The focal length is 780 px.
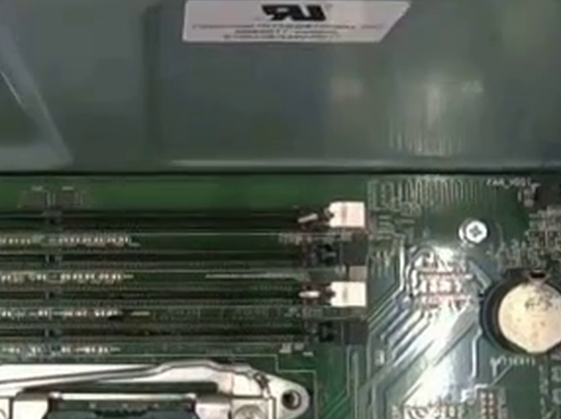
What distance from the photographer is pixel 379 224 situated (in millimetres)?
226

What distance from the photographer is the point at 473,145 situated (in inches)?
7.96

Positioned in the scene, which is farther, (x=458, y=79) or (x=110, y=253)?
(x=110, y=253)

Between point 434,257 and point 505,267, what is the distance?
2.0cm

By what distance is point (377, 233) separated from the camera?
0.23 metres

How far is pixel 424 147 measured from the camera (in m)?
0.20

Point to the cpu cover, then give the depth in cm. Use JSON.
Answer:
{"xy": [114, 404], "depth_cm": 20.4}

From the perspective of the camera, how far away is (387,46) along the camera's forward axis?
12.6 cm

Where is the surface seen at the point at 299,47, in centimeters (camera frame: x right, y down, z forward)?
(0.3, -2.5, 12.5)

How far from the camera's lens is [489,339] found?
227 mm

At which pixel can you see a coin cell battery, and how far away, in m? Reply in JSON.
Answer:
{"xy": [530, 312], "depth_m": 0.224}

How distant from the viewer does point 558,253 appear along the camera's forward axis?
234 mm

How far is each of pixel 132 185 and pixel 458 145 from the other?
85 mm

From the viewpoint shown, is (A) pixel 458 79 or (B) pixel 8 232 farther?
(B) pixel 8 232

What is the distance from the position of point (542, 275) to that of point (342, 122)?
0.08 meters

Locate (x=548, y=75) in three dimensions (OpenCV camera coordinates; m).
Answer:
(0.046, -0.023, 0.147)

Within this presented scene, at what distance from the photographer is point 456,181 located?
23.2 centimetres

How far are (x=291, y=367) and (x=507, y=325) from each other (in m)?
0.06
